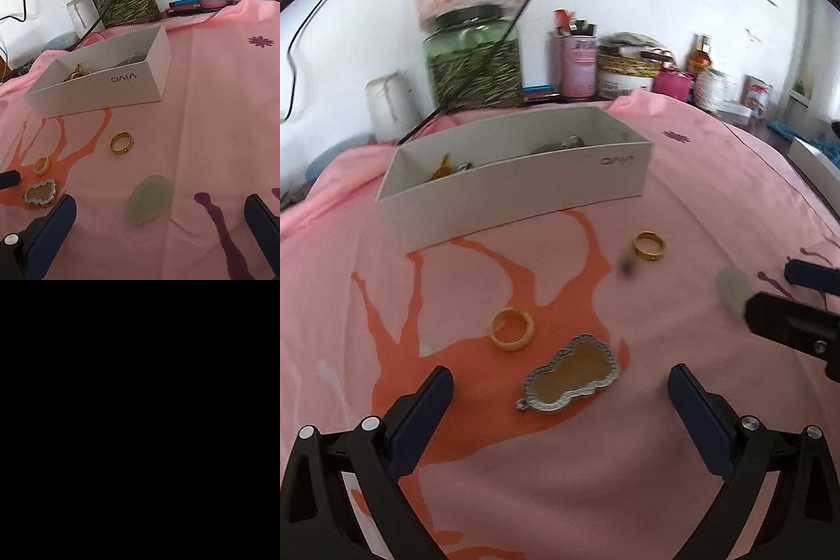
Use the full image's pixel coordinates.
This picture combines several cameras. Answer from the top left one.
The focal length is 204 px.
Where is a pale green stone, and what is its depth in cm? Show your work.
Position in the image: (150, 198)
Opposite edges: (129, 220), (169, 180)
Apparent span = sqrt((169 - 129)^2 + (220 - 180)^2) = 57 px
Real span ≈ 3.9 cm
Depth = focal length * real span / apparent span = 204 * 3.9 / 57 = 14.0 cm
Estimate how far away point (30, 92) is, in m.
0.235
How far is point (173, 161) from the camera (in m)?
0.150
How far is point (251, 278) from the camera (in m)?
0.083
